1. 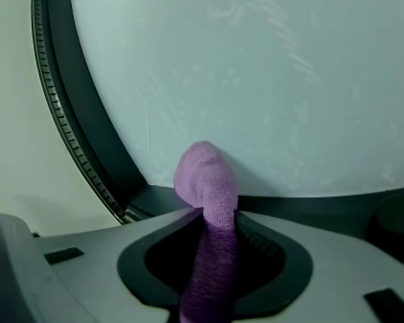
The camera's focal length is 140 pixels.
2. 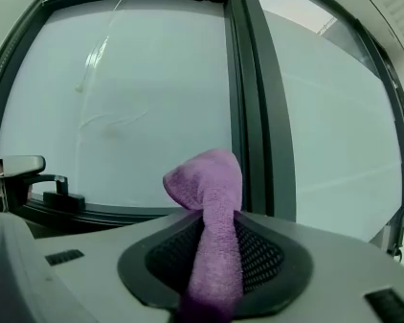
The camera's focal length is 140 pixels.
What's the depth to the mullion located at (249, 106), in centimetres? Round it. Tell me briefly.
Maybe 28 cm.

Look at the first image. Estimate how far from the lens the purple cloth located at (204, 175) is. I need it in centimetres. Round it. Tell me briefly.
Maybe 12 cm.

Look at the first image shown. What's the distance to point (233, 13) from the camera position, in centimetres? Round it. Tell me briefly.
Depth: 6 cm.

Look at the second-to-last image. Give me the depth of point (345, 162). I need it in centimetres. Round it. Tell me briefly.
Somewhere near 7 cm.

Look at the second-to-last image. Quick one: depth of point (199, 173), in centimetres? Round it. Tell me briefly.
About 13 cm from the camera.

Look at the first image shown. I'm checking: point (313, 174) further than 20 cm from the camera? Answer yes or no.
no

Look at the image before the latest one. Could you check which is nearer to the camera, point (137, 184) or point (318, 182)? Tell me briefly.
Point (318, 182) is closest.

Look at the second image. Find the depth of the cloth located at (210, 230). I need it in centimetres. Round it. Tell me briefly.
It's roughly 10 cm from the lens.

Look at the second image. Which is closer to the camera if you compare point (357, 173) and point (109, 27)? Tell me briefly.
Should be point (109, 27).

